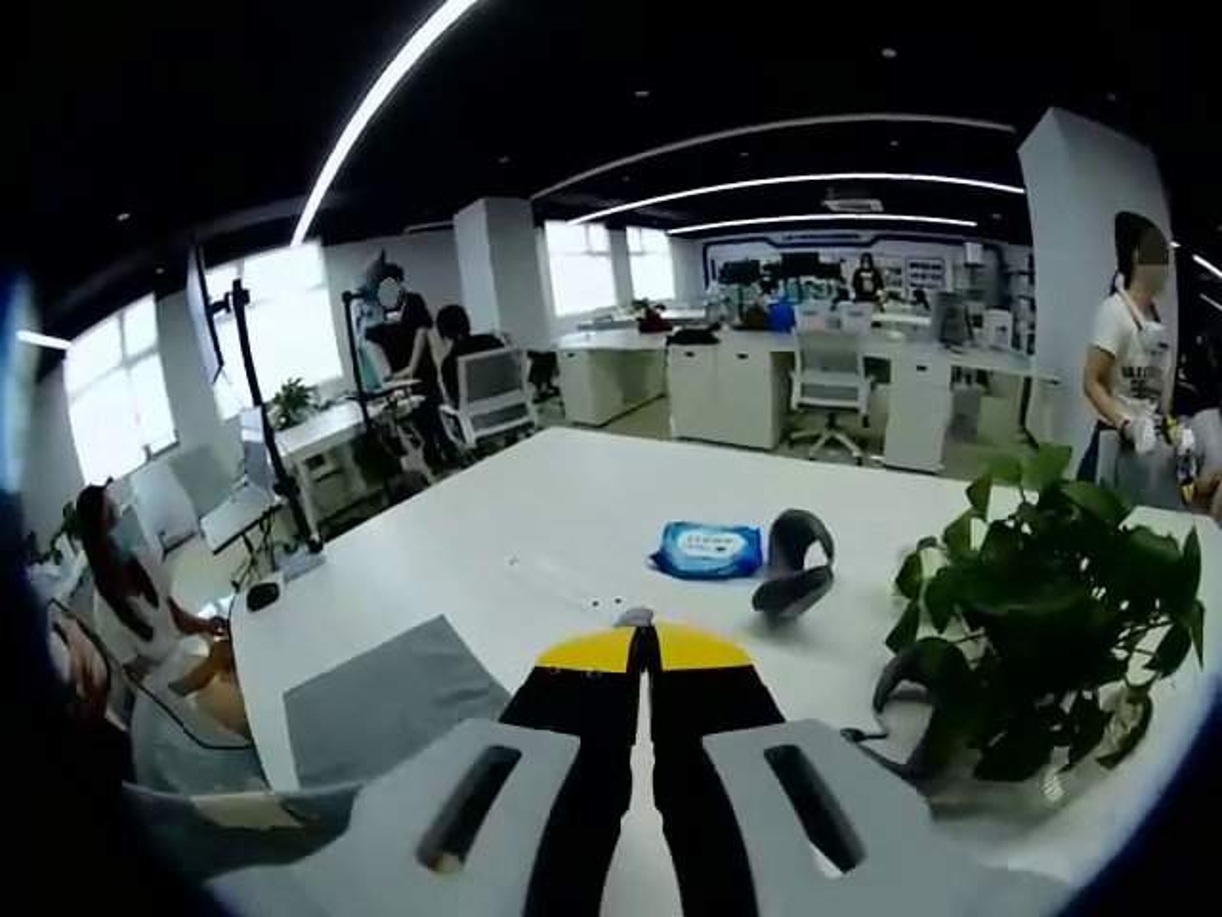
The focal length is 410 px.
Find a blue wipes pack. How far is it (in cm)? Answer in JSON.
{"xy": [709, 551], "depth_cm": 62.8}
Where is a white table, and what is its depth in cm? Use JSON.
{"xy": [575, 507], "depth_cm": 86.0}
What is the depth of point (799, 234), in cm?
563.9
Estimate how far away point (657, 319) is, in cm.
398.6
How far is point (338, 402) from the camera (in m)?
2.768
